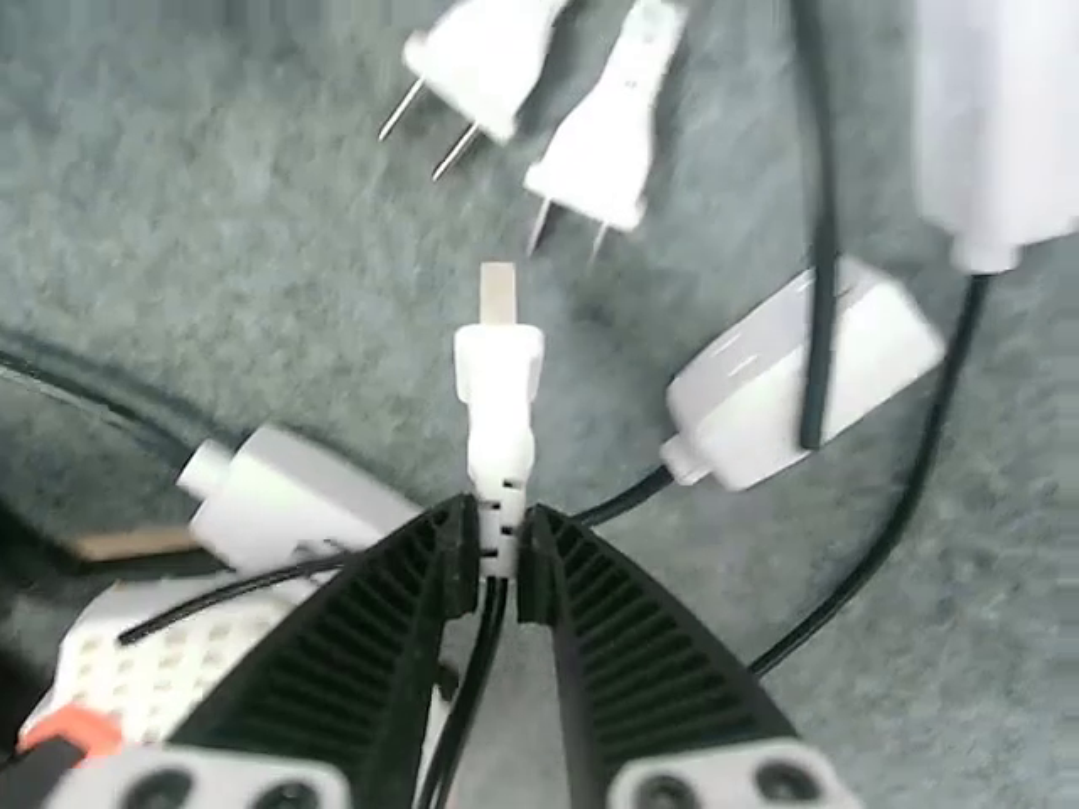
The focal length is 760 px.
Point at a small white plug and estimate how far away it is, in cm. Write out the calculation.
Pixel: (496, 349)
Endpoints: (499, 263), (499, 575)
Apparent size = 575 − 263 = 312 px
True size ≈ 5.4 cm
Distance = focal length × true size / apparent size = 760 × 5.4 / 312 = 13.2 cm
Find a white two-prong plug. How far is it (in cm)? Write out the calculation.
Pixel: (481, 58)
Endpoints: (403, 50), (525, 99)
Apparent size = √((525 − 403)² + (99 − 50)²) = 131 px
True size ≈ 2.4 cm
Distance = focal length × true size / apparent size = 760 × 2.4 / 131 = 13.9 cm
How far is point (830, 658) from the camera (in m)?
0.209
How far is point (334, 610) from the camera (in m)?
0.102
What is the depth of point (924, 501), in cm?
18.8
